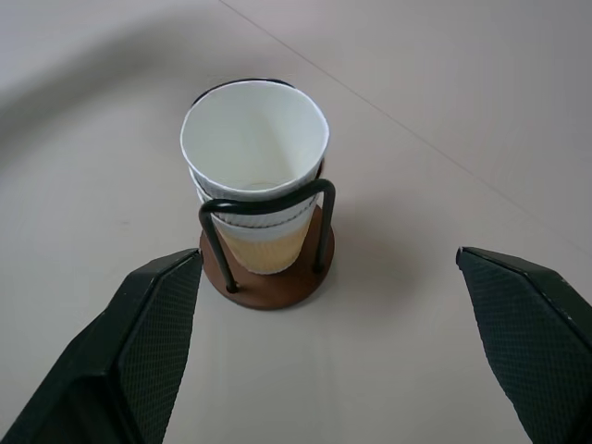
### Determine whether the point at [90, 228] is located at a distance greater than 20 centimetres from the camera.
yes

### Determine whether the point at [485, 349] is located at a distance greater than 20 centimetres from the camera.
no

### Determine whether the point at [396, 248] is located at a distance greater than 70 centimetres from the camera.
no

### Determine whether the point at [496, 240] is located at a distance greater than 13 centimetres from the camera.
yes

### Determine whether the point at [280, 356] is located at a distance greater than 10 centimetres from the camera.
yes

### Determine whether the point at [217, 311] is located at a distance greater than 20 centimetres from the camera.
yes

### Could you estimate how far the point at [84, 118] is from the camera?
roughly 36.3 centimetres

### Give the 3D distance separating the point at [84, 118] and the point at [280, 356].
roughly 30.0 centimetres

